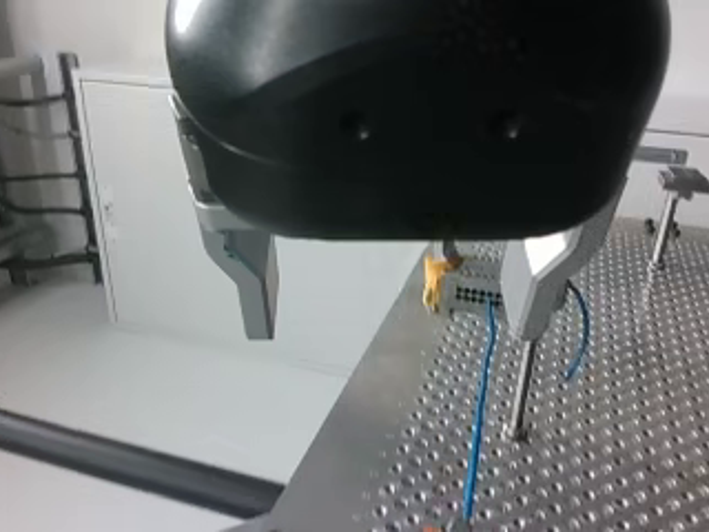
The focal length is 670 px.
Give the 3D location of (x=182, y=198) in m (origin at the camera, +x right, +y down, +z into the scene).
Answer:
(-0.428, -0.168, 1.677)

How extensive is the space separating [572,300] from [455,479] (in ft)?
1.019

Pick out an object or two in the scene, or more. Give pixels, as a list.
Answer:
- blue cable (477, 408)

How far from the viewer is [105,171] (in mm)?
1719

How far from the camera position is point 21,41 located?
189.5cm

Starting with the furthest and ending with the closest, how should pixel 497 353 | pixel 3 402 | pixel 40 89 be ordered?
pixel 40 89
pixel 3 402
pixel 497 353

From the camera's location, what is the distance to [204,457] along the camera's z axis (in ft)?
4.765

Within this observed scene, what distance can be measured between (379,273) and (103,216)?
75.5 cm

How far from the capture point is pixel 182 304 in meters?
1.818

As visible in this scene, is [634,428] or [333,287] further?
[333,287]

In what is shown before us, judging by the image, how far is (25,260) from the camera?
210.6 centimetres

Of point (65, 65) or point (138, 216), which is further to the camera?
point (65, 65)

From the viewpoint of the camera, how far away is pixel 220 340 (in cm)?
183.5

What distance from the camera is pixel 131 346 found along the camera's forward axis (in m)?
1.836

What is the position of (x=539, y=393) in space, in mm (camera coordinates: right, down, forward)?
(146, 101, 532)

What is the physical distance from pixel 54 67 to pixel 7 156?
1.069ft

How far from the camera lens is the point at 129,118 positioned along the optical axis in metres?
1.638

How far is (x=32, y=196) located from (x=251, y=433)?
1.102 meters
